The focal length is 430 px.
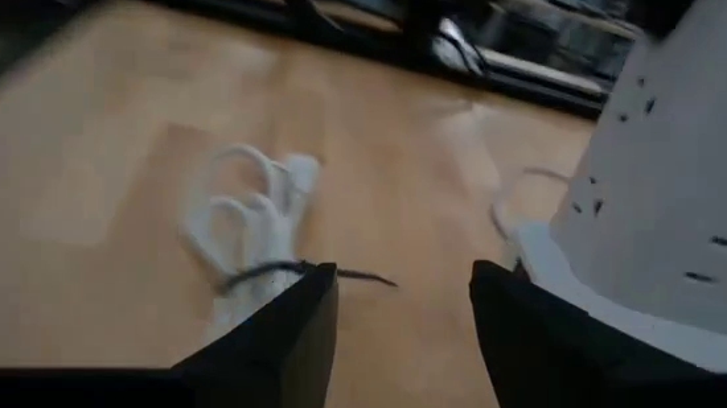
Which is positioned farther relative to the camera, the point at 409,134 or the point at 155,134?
the point at 409,134

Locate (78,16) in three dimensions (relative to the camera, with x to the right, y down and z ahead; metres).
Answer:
(-0.270, -0.178, 0.398)

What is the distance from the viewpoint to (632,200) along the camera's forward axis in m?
0.138

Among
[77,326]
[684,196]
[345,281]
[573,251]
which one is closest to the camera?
[684,196]

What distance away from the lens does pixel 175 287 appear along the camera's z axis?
8.65 inches

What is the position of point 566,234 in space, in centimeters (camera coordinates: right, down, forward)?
(7.9, 1.2, 16.5)

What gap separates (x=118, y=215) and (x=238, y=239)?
0.227 ft

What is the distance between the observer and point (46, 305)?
193mm

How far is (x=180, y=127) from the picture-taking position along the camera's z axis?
1.052ft

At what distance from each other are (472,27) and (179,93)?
343 mm

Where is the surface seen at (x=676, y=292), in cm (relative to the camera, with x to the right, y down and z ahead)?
(10.1, 2.9, 13.6)

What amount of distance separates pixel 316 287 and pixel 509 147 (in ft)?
1.385

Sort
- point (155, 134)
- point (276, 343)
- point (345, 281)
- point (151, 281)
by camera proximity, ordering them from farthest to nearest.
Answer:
1. point (155, 134)
2. point (345, 281)
3. point (151, 281)
4. point (276, 343)

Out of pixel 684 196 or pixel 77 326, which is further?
pixel 77 326

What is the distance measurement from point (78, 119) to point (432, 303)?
27.1 centimetres

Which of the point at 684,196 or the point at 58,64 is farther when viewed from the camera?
the point at 58,64

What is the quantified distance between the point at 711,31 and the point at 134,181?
28.6 cm

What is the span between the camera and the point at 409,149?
1.304 ft

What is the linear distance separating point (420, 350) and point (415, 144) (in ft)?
0.725

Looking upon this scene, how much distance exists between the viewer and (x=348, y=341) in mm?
226

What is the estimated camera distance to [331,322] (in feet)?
0.295

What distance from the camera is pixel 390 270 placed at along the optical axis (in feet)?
0.901

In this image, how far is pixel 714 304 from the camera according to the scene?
13.5 centimetres
